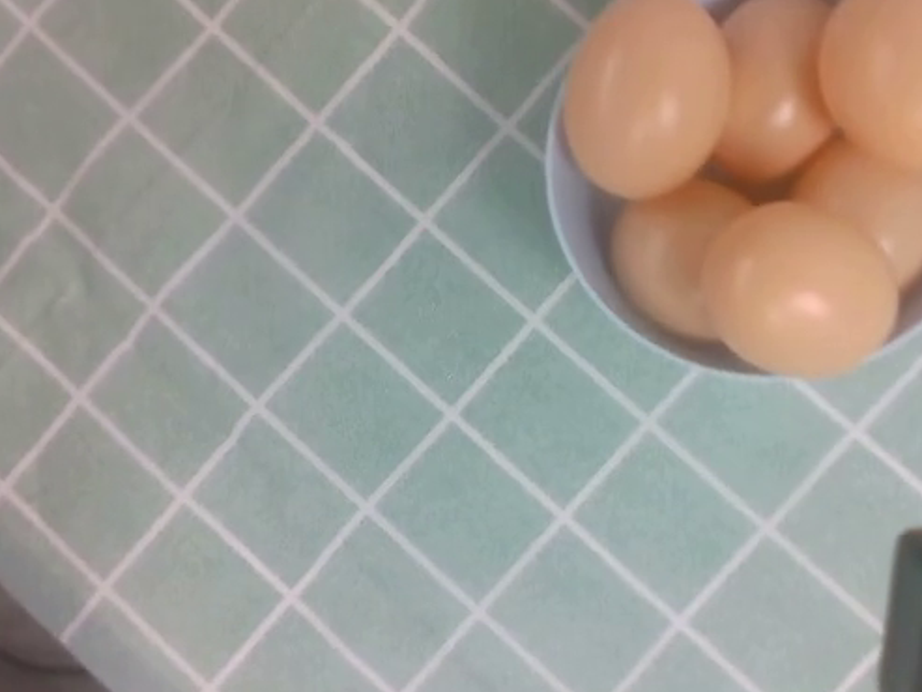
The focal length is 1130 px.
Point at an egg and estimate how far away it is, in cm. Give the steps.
Location: (651, 68)
Edges: (571, 64), (722, 124)
Size in pixels = sqrt((722 - 571)^2 + (124 - 64)^2) = 162 px
Physical size ≈ 4.2 cm
Distance from the camera = focal length * physical size / size in pixels = 1130 * 4.2 / 162 = 29.3 cm
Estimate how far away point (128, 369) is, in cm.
37.3
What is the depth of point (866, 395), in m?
0.342
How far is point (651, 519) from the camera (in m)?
0.349
